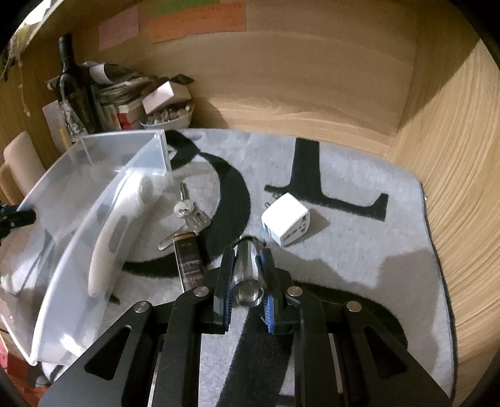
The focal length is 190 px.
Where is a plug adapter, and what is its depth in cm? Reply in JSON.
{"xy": [286, 224], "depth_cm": 16.3}
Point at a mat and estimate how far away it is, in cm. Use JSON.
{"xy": [359, 250], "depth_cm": 17.3}
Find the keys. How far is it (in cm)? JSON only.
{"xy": [187, 213], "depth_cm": 20.6}
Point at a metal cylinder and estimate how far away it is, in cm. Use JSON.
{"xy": [248, 275], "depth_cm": 10.2}
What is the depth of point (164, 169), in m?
0.211
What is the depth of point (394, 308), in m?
0.124
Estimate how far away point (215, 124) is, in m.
0.384
